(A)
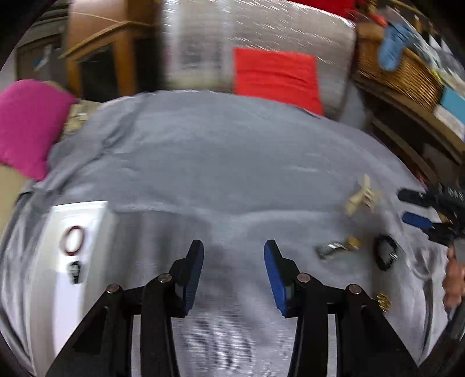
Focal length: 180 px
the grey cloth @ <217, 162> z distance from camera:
35.4 centimeters
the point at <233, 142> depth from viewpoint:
41.7 centimeters
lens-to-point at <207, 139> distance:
43.1 centimeters
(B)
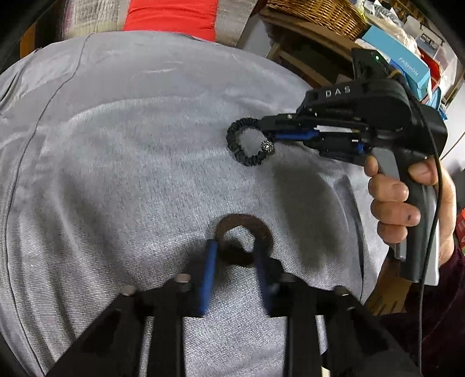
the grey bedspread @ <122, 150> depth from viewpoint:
14.2 centimeters
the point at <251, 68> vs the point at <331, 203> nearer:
the point at <331, 203>
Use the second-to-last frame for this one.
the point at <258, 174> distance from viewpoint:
32.9 centimeters
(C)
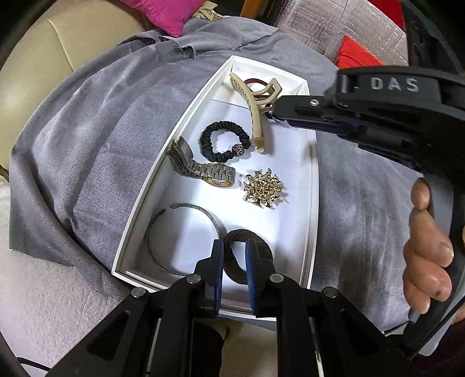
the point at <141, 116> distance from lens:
19.0 centimeters
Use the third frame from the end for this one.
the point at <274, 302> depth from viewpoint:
17.3 centimeters
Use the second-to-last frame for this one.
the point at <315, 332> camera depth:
4.6 centimeters
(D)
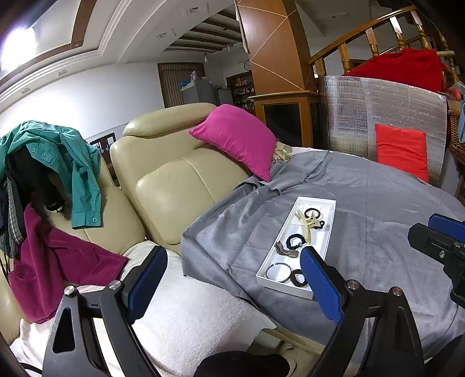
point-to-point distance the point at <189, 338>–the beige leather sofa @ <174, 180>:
53.2 centimeters
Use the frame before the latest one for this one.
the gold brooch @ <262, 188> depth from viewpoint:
16.8 centimeters
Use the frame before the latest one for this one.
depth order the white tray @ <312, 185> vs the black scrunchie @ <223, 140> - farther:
the black scrunchie
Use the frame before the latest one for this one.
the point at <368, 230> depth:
18.9 centimeters
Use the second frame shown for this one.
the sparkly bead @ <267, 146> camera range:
18.9 centimeters
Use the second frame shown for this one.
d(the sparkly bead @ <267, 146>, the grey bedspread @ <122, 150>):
15.1 centimeters
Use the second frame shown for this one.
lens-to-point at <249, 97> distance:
26.0 centimeters
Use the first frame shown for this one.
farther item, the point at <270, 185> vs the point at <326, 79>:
the point at <326, 79>
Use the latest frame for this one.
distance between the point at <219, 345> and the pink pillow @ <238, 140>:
70.6 centimeters
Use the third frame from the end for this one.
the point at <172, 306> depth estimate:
6.3 centimeters
